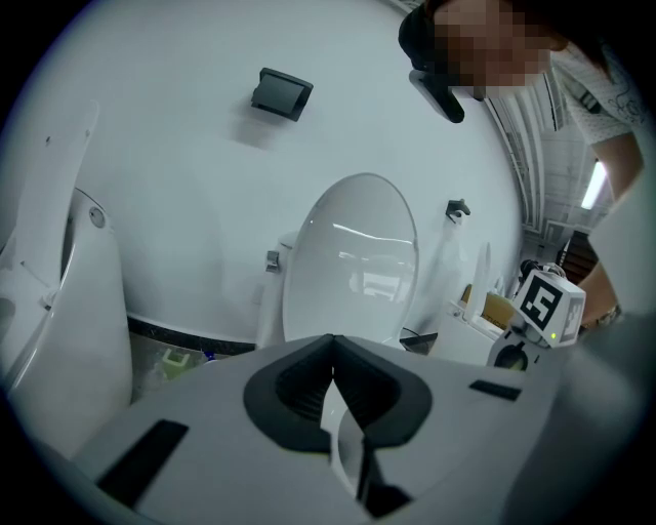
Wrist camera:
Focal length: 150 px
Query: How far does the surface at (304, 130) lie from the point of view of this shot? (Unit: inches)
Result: 17.6 in.
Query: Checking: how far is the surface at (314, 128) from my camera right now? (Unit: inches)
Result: 17.9 in.
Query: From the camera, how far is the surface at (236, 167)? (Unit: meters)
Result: 0.413 m.
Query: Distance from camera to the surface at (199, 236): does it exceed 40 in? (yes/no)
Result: No.
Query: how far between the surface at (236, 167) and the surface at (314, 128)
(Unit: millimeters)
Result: 306 mm.
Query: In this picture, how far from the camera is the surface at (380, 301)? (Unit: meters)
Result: 0.369 m.
